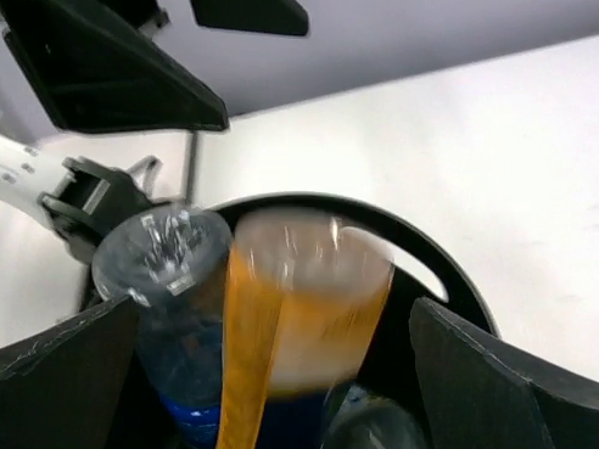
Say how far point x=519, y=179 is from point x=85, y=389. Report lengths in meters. About 0.518 meters.
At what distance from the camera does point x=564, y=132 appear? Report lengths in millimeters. About 558 millimeters.
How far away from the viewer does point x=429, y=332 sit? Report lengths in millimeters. About 129 millimeters.
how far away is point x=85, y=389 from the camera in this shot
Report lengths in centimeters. About 11.2 centimeters.
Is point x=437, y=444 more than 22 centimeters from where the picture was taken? No.
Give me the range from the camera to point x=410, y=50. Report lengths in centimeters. About 69.5 centimeters.
